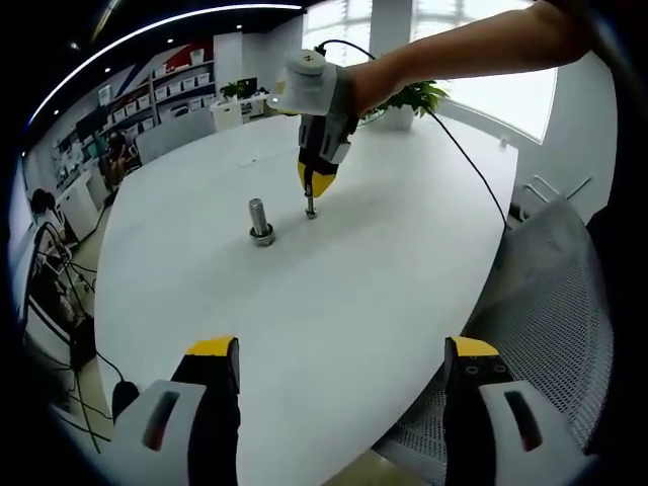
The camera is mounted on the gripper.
please estimate depth for the surface at [426, 158]
Answer in inches.
22.7 inches from the camera.
In three-dimensional space, how far apart are the surface at [367, 276] and the surface at [328, 81], in inches?
8.8 inches or so.
what is distance of the surface at [337, 128] to the camera
Answer in inches.
Approximately 8.5 inches.
The surface at [426, 158] and the surface at [206, 92]: distance, in inches?
~172.8 inches
